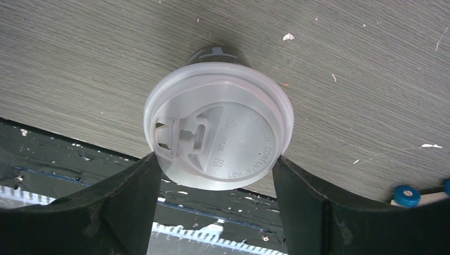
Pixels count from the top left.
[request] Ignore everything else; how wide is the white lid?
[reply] 8.5 centimetres.
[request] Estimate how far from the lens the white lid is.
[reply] 12.1 centimetres.
